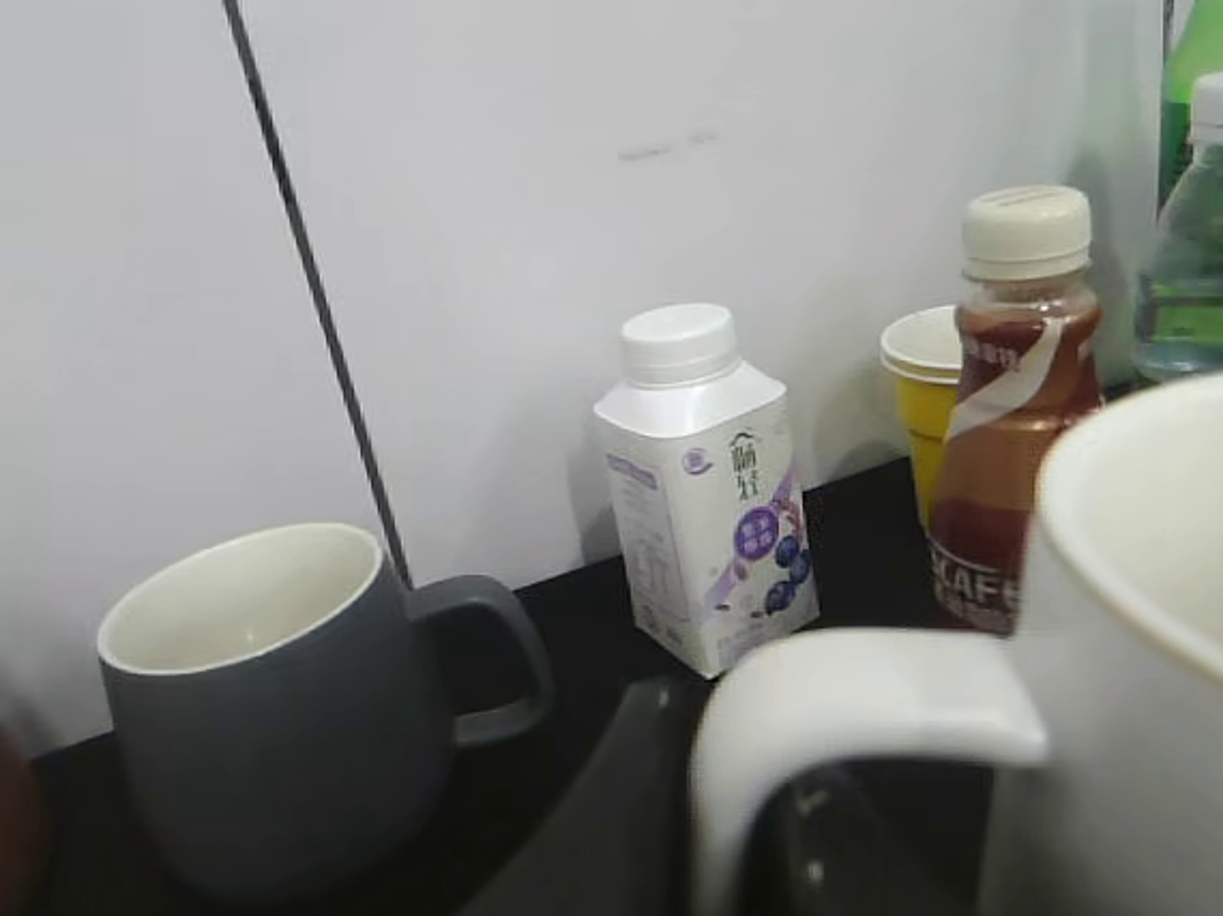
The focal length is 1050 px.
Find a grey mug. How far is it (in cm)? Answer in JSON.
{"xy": [288, 728], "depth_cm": 27.9}
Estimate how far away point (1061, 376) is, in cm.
27.7
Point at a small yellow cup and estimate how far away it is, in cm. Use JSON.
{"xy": [923, 348], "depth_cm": 41.1}
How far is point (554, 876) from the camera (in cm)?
7.2
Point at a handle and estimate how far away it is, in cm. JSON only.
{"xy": [464, 591], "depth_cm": 31.9}
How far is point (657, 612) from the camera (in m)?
0.379
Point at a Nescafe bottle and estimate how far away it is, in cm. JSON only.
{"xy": [1033, 312], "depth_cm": 27.4}
